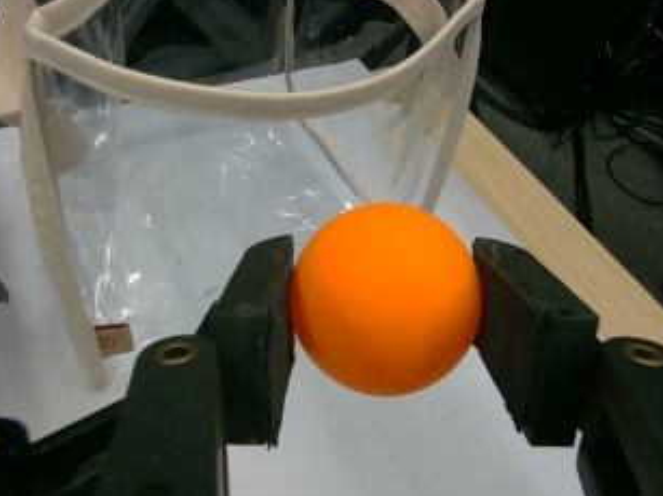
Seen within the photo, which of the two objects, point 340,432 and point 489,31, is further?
point 489,31

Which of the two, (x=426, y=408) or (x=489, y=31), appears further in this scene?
(x=489, y=31)

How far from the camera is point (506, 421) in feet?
1.029

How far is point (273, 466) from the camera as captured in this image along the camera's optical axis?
0.922ft

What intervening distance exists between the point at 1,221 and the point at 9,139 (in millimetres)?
89

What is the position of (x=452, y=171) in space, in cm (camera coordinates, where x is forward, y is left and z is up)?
(45.2, -11.7, 7.4)

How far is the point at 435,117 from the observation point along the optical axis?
0.289 meters

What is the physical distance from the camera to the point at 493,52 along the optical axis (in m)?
1.581

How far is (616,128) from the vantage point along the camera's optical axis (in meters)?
1.619

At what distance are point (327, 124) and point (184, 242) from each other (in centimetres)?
18.7

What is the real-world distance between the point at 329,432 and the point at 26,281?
0.761 ft

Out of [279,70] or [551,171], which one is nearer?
[279,70]

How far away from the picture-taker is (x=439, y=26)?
283 mm

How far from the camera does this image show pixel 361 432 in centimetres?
29.8

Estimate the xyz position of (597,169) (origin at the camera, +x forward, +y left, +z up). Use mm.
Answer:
(1482, -857, 254)

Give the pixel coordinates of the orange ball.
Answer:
[385,298]

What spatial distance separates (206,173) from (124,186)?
6.6cm

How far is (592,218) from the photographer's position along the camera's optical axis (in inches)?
53.31
